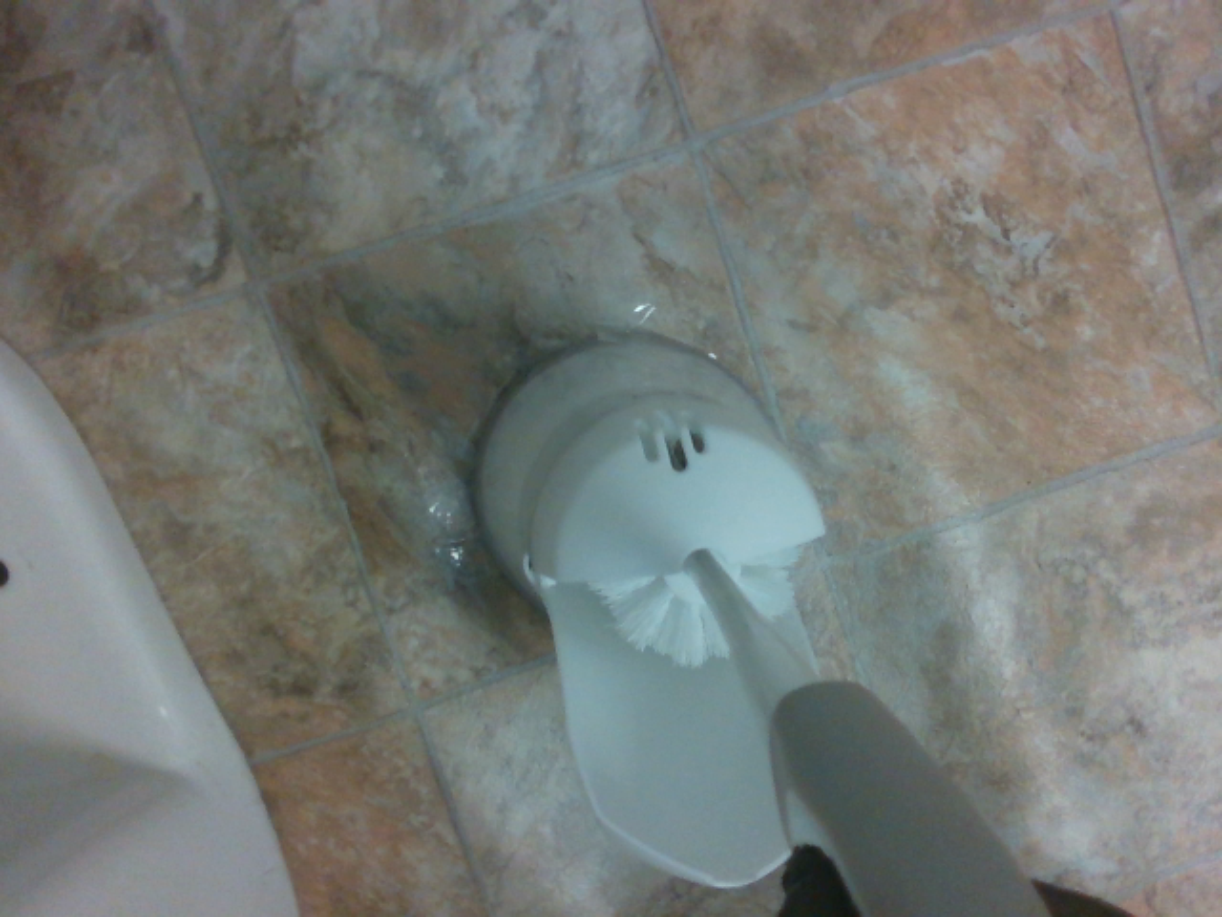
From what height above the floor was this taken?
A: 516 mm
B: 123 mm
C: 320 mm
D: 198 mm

A

